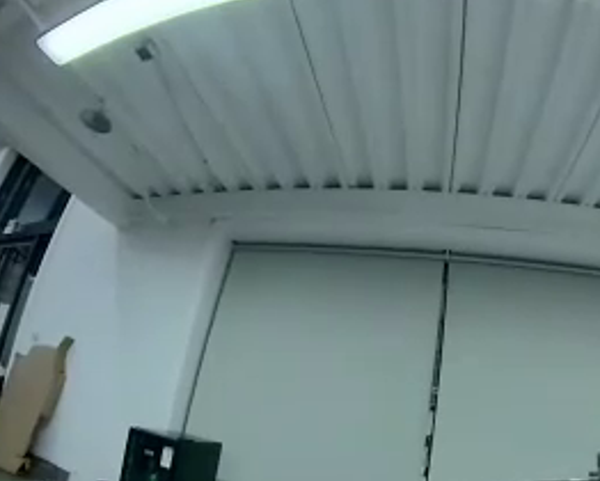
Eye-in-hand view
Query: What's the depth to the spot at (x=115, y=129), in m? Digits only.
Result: 2.66
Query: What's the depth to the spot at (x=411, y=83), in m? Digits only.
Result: 1.80
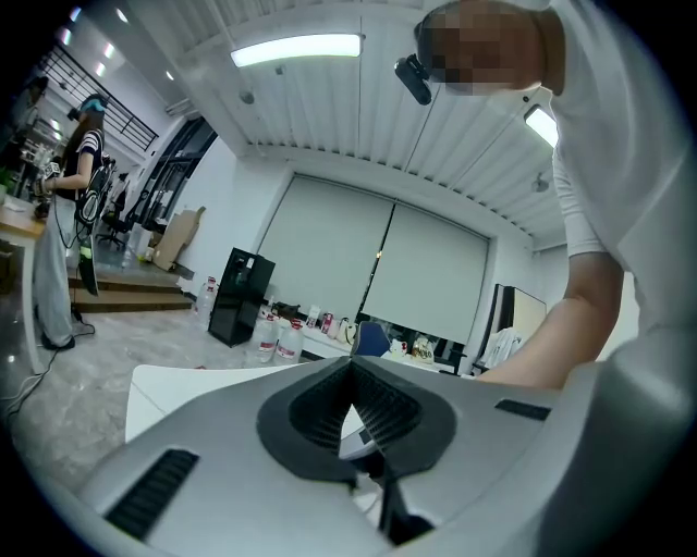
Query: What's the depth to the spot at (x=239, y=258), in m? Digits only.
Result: 1.67
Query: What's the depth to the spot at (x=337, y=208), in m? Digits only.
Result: 2.53
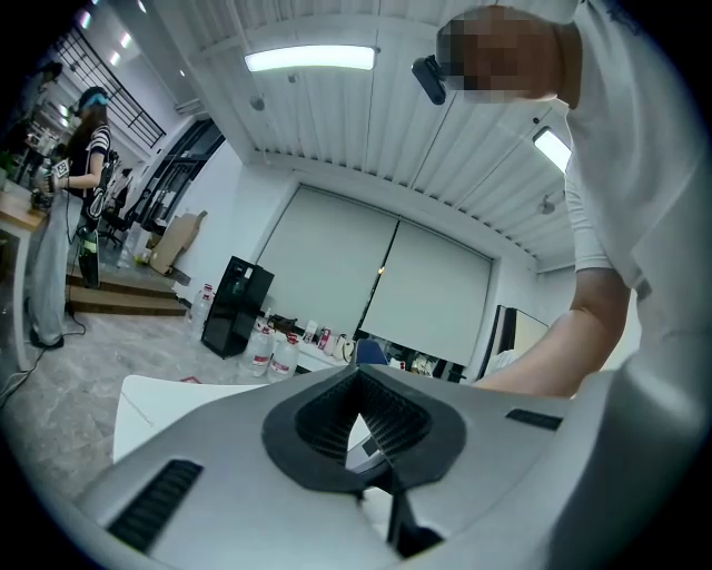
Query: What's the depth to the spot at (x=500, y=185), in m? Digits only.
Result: 1.52
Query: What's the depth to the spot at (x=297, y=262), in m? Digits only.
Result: 2.45
